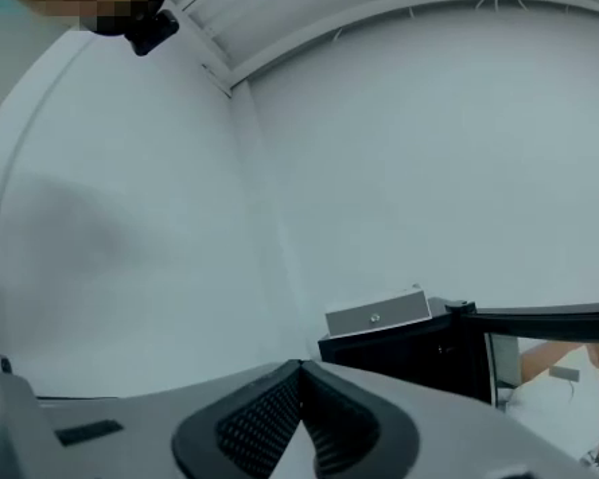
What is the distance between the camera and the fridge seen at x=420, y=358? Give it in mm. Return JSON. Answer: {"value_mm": 393}
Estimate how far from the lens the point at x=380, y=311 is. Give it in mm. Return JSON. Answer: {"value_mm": 427}
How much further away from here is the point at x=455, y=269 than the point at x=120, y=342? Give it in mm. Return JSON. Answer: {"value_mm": 339}
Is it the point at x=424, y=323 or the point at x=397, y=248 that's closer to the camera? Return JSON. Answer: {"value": "point at x=424, y=323"}
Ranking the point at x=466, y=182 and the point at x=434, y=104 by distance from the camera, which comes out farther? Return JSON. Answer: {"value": "point at x=434, y=104"}
